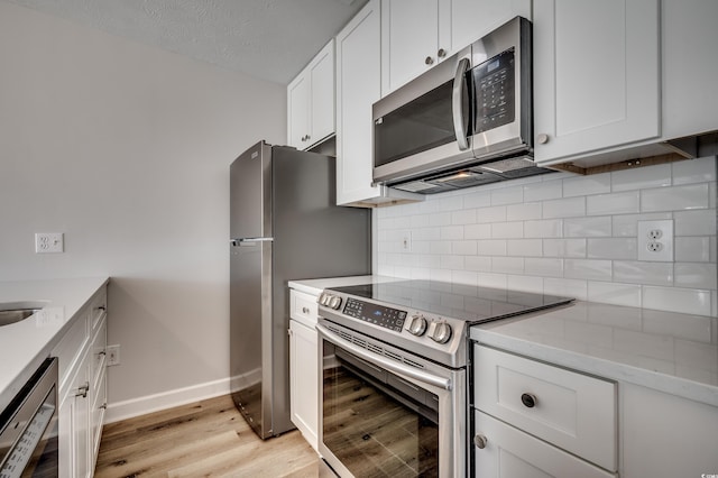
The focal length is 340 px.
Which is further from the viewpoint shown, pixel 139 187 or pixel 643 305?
pixel 139 187

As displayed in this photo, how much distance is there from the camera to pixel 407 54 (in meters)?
1.60

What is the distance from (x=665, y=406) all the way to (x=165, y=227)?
2.62 m

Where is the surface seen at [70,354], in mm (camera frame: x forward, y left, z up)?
(1061, 907, -361)

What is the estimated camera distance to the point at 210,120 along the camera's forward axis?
8.33ft

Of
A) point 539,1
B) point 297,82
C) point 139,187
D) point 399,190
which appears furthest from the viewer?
point 297,82

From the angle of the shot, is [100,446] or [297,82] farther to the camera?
[297,82]

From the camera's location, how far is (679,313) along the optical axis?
3.49 ft

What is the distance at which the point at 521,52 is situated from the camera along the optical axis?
1.11 m

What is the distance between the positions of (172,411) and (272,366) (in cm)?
99

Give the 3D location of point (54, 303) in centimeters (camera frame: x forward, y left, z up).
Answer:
(123, 111, -23)

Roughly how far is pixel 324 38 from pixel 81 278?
2.16 metres

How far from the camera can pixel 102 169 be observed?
2182 millimetres

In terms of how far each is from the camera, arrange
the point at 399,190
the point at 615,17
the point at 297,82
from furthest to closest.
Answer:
the point at 297,82
the point at 399,190
the point at 615,17

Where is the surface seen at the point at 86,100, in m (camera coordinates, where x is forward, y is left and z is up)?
(2.15, 1.73, 0.88)

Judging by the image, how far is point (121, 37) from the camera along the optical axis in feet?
7.36

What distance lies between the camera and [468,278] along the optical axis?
1728mm

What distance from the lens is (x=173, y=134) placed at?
7.88 ft

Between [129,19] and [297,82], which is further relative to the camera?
[297,82]

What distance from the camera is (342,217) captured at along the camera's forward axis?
2.20 metres

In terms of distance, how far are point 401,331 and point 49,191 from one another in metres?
2.28

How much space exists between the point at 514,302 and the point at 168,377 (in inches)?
92.3

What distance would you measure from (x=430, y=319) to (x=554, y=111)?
0.77 meters
